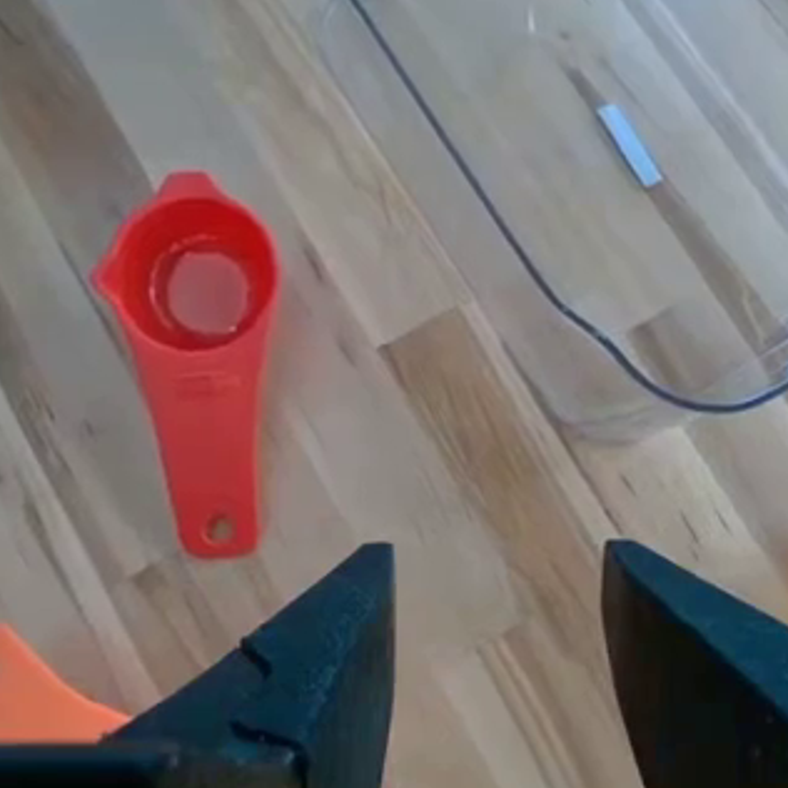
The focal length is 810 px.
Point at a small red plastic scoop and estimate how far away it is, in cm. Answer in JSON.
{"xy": [185, 275], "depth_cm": 31.2}
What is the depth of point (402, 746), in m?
0.294
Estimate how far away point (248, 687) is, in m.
0.065
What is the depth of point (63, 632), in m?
0.292
